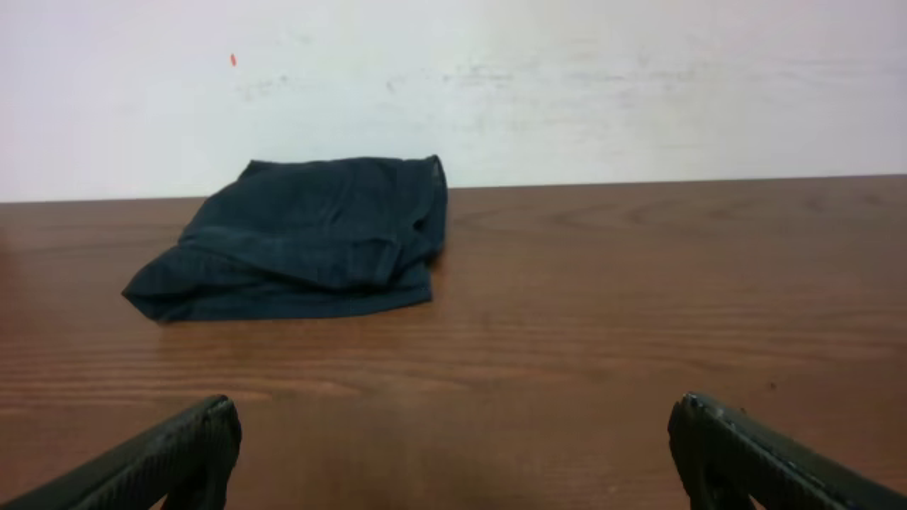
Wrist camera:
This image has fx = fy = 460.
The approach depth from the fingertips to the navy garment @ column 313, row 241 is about 0.279 m.
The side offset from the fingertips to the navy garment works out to 0.119 m to the left.
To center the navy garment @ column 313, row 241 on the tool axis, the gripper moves 0.119 m to the left and 0.086 m down.
